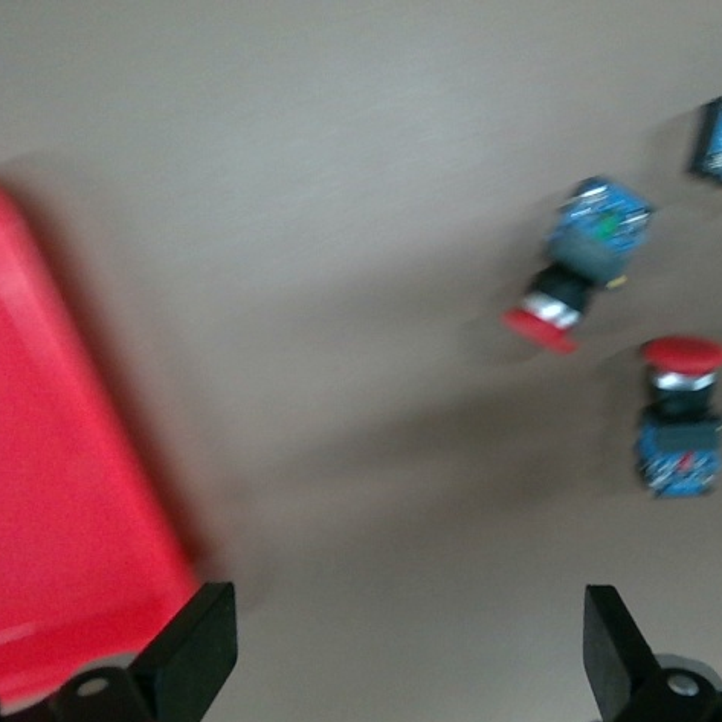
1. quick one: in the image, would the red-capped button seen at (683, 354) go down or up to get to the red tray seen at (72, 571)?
down
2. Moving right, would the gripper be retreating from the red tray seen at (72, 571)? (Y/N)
Y
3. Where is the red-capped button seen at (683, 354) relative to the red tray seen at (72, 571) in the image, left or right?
right
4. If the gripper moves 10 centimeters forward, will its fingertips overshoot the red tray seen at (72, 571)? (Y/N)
N
